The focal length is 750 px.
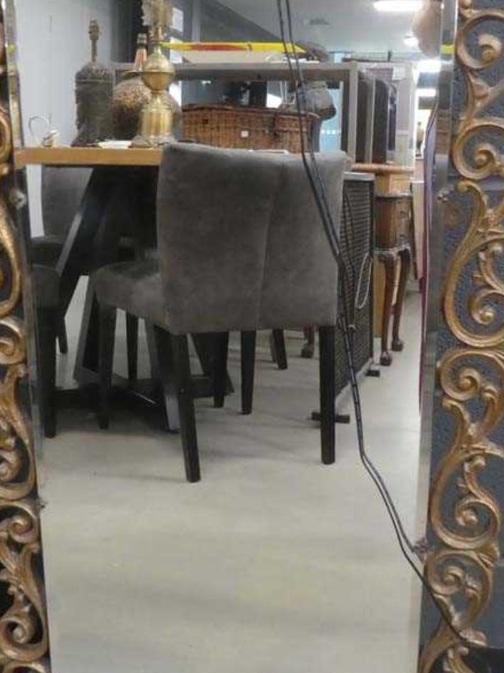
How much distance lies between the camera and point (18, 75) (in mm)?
803

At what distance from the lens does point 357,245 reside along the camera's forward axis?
860 mm

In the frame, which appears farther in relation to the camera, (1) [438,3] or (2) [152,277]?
(2) [152,277]

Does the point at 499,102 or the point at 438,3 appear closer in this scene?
the point at 438,3

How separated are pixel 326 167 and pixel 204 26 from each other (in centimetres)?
21

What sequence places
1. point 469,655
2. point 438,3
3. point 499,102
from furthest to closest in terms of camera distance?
point 469,655, point 499,102, point 438,3

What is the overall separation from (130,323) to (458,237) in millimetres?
421

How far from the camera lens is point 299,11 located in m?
0.81

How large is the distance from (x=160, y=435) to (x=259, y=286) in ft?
0.74

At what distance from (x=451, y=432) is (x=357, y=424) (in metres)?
0.18

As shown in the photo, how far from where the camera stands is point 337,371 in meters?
0.89

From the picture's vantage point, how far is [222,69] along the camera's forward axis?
32.6 inches

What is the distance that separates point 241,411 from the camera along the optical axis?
0.93m

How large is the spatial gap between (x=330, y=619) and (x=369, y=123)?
0.60 m

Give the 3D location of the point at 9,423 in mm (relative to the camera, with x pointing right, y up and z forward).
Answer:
(-294, -104, 898)

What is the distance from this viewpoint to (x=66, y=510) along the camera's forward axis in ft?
3.08

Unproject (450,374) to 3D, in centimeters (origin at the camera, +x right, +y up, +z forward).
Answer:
(22, -4, 83)

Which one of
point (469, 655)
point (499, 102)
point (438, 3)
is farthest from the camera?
point (469, 655)

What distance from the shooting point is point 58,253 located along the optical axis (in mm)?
862

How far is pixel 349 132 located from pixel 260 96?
11cm

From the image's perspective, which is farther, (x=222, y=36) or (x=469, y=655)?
(x=469, y=655)

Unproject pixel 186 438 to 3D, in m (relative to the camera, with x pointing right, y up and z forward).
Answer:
(-0.08, -0.13, 0.95)

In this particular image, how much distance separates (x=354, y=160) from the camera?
2.76 feet
